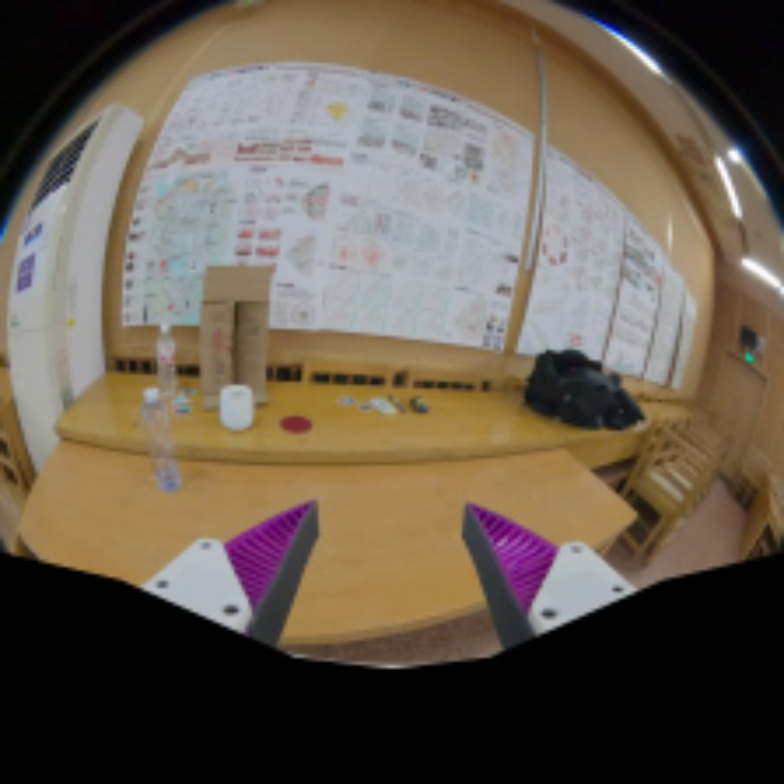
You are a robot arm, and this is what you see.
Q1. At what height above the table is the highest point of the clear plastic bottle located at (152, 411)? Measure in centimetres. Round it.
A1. 23cm

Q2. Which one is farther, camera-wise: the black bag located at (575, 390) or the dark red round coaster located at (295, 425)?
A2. the black bag

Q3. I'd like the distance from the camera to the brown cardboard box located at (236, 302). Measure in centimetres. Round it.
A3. 83cm

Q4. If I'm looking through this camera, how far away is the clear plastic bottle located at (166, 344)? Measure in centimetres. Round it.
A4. 74cm

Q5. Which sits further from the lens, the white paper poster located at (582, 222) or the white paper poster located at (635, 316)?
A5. the white paper poster located at (635, 316)

